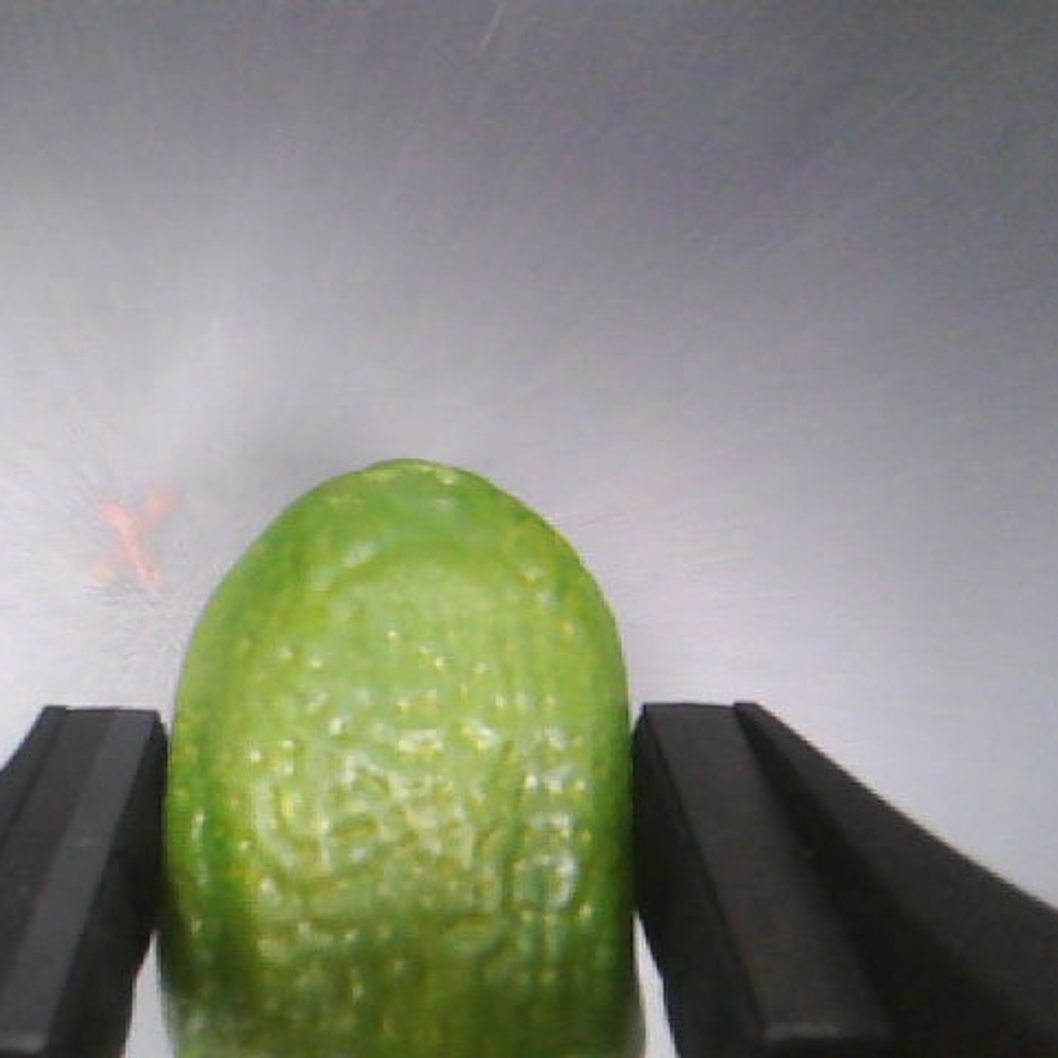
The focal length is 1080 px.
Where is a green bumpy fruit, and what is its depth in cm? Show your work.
Position in the image: (397, 792)
Endpoints: (170, 759), (629, 759)
Size in pixels = 629 − 170 = 459 px
True size ≈ 4.5 cm
Depth = focal length × true size / size in pixels = 1080 × 4.5 / 459 = 10.6 cm
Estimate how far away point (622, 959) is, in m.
0.100
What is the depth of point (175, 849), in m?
0.103
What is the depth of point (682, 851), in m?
0.092
